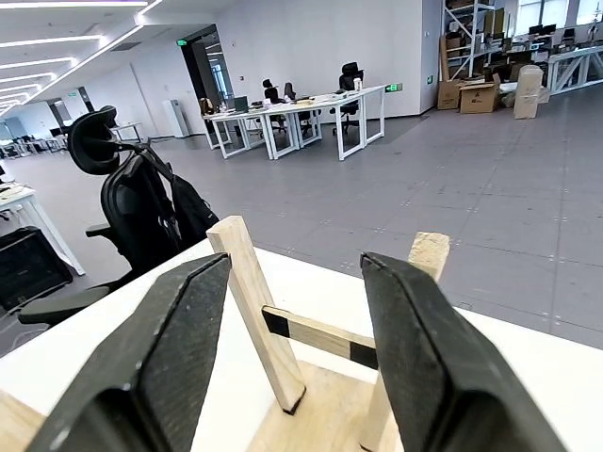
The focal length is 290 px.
the depth at pixel (x=380, y=340)? Give it in m. Number only.
0.084
What's the front-to-back distance from pixel (x=410, y=268) to pixel (x=284, y=361), relative to the camera? Give it in m. Number only.
0.203
How much farther from the viewer is pixel (x=137, y=265) than pixel (x=310, y=329)? Give it in m. Number only.
0.661
What's the depth to pixel (x=192, y=193)? Give it in m. Number only.
0.948
Compute the depth of pixel (x=65, y=341) in camera coordinates. Give it in m. Number only.
0.544
What's the length of the vector from pixel (x=137, y=265) to pixel (x=192, y=193)? Give it in m. Number only.
0.281
